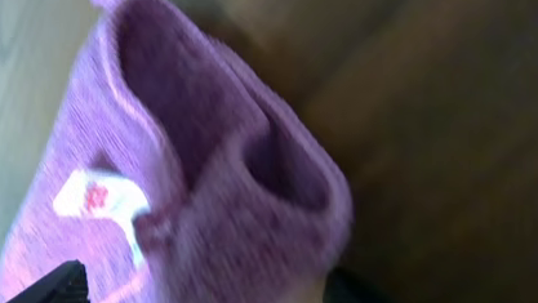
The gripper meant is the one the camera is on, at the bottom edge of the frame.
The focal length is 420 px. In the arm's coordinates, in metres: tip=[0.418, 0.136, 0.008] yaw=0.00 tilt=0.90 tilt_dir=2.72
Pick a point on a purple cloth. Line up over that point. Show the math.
Purple cloth: at (173, 117)
Where the gripper would land: (207, 297)
Gap right in the image ≈ -0.023 m
Gap up in the image ≈ 0.040 m
Image right, in the arm's axes = (cos(yaw), sin(yaw)) = (cos(0.00), sin(0.00)) = (1.000, 0.000)
Image up, in the arm's axes = (-sin(yaw), cos(yaw)) = (0.000, 1.000)
Move = gap right × image right + gap up × image up = -0.023 × (1.000, 0.000) + 0.040 × (0.000, 1.000) = (-0.023, 0.040) m
Goal = tip + move = (0.418, 0.136) + (-0.023, 0.040) = (0.395, 0.176) m
Distance to move = √((-0.023)² + 0.040²) = 0.046 m
Lined up before the move (within 0.02 m)? 0.046 ≥ 0.02, so no
